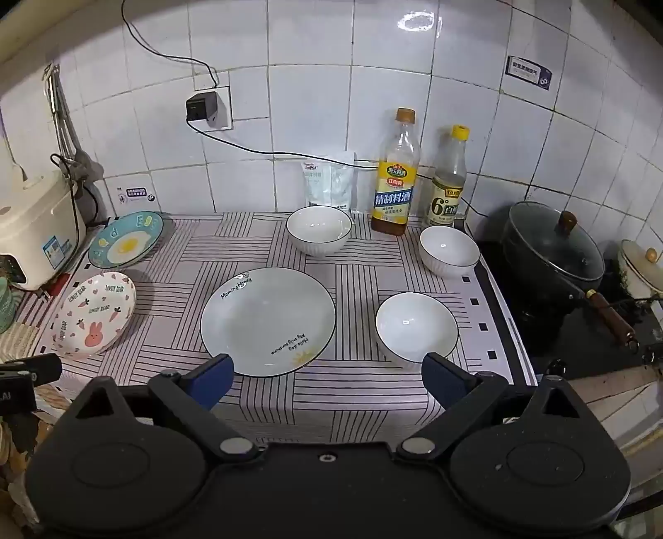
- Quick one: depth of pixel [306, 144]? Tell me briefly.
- Approximately 0.578 m.
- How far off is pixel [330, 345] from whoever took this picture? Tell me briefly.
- 0.450 m.
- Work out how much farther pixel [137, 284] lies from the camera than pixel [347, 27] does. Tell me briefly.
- About 0.125 m further away.
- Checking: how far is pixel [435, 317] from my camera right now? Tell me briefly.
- Roughly 0.450 m.
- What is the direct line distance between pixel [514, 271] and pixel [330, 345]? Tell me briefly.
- roughly 0.403 m
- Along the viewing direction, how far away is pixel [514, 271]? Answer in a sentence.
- Its depth is about 0.542 m.
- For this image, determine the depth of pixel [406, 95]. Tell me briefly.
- Approximately 0.493 m.
